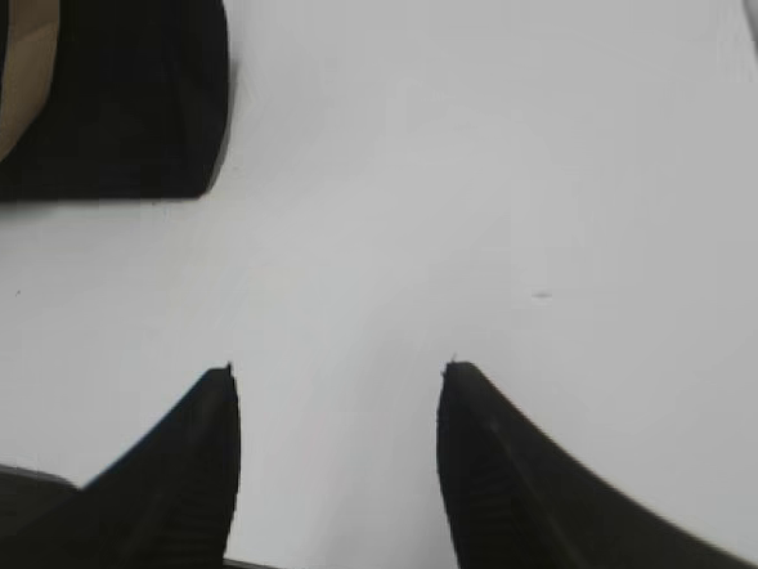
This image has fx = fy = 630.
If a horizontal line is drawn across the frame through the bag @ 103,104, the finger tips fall below it.
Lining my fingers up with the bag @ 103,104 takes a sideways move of 13.0 centimetres left.
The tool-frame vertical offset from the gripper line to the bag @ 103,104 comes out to 1.7 centimetres up.
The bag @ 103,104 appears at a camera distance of 36.0 centimetres.
